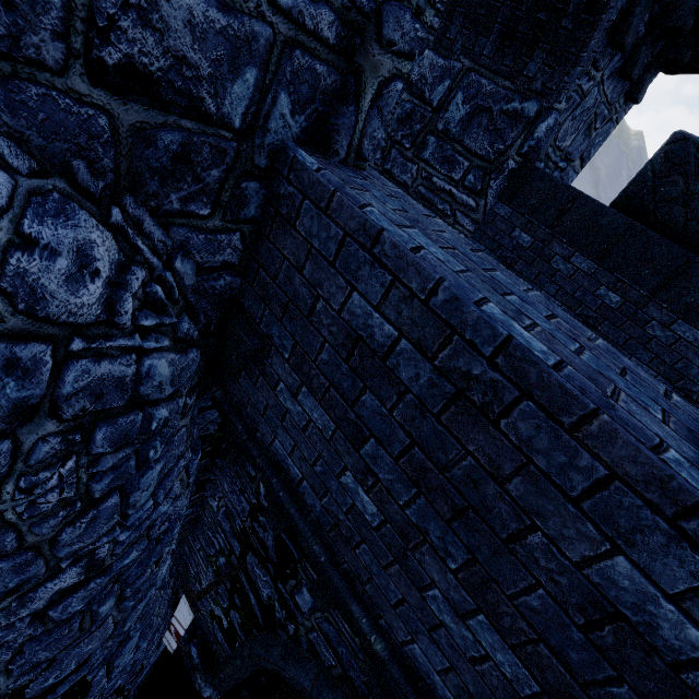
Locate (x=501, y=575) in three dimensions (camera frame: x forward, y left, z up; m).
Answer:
(1.95, -0.85, -1.26)

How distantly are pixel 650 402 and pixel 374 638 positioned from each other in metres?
2.59

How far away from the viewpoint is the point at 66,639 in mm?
3631

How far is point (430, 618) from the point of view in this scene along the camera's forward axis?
7.78ft

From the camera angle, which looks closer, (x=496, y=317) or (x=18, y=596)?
(x=496, y=317)

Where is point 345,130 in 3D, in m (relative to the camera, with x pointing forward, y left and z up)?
(2.56, 0.03, 1.61)

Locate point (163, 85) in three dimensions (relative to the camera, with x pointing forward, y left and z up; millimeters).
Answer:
(1844, 982, 1391)

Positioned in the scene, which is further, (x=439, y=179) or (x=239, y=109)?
(x=439, y=179)

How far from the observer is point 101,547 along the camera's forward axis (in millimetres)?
3156

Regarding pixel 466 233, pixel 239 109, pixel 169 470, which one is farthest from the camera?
pixel 466 233

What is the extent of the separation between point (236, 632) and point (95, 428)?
238 inches

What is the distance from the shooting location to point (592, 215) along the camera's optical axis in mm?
4270

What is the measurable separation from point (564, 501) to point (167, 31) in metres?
2.97

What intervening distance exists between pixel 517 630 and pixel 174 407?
299 centimetres

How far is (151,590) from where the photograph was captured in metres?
4.99

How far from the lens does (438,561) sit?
7.32 feet

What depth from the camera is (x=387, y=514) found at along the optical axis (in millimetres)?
2467

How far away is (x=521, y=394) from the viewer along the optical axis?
1691 mm

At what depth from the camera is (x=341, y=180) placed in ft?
7.62

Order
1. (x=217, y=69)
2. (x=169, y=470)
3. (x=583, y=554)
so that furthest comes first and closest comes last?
1. (x=169, y=470)
2. (x=217, y=69)
3. (x=583, y=554)

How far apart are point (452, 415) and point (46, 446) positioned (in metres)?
2.40

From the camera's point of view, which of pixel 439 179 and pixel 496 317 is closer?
pixel 496 317

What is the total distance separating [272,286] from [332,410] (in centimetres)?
112
